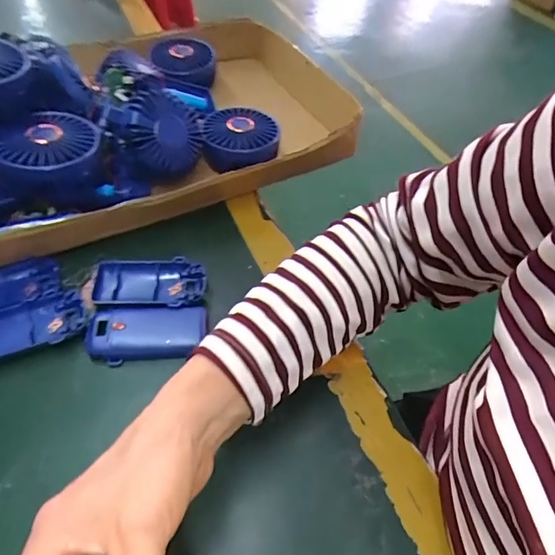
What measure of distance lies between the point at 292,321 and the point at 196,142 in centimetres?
26.8

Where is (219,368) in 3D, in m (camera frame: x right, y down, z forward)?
(-0.033, 0.051, 0.246)

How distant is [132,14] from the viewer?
33.39 inches

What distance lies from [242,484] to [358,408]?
0.101m

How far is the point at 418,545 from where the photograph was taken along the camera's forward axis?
278 millimetres

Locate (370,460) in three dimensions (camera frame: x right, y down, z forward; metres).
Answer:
(0.066, 0.130, 0.310)

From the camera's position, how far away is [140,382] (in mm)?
342

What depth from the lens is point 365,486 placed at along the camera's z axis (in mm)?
300

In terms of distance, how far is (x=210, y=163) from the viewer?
1.632 ft

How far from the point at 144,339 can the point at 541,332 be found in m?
0.274

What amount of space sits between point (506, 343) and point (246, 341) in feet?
0.457

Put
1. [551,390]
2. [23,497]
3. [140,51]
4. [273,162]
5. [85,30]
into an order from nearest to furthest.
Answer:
[551,390] < [23,497] < [273,162] < [140,51] < [85,30]

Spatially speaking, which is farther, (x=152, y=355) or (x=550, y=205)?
(x=152, y=355)

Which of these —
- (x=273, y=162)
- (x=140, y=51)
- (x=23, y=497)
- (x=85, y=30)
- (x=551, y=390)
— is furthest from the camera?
(x=85, y=30)

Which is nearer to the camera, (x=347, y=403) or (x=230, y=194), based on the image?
(x=347, y=403)

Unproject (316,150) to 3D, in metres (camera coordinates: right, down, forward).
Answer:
(0.042, -0.135, 0.469)

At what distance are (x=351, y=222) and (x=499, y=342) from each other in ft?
0.432

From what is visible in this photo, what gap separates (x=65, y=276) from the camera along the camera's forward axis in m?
0.405

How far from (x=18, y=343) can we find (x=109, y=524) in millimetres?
208

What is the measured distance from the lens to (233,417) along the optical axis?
9.73 inches

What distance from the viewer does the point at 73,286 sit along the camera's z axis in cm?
39.5

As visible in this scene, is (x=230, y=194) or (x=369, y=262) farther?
(x=230, y=194)

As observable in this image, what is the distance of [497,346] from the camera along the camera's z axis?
23.1cm
